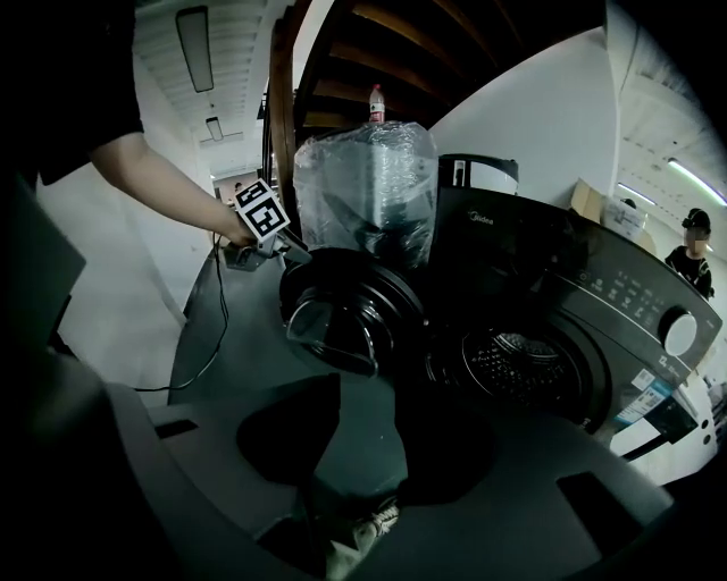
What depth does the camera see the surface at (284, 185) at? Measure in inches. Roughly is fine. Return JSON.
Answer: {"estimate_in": 43}
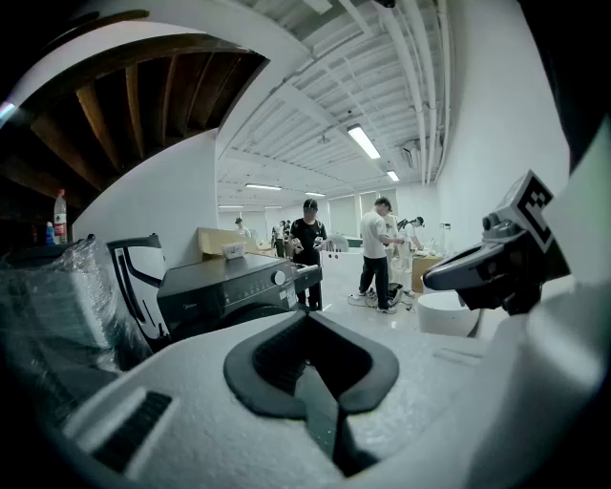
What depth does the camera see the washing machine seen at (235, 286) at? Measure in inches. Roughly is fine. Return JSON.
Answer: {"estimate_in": 20}
